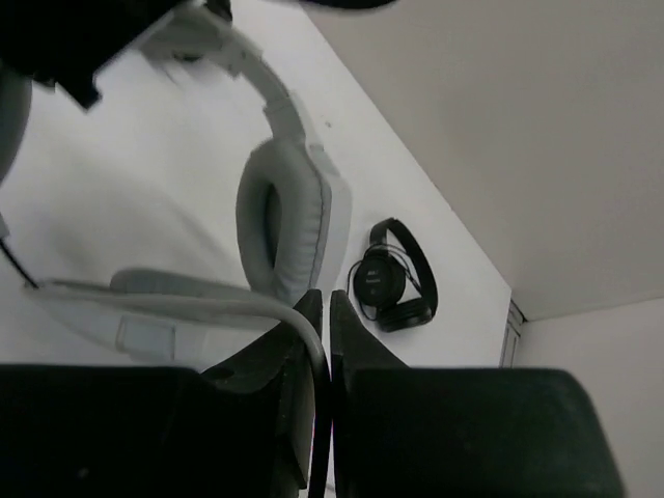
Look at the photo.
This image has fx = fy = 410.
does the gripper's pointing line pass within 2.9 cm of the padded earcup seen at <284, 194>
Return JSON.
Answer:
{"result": false}
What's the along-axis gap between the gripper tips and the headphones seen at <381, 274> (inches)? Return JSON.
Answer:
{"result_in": 9.1}
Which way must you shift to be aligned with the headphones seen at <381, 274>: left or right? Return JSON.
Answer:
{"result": "right"}
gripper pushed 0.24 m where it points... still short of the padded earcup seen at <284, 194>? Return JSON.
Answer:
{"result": false}
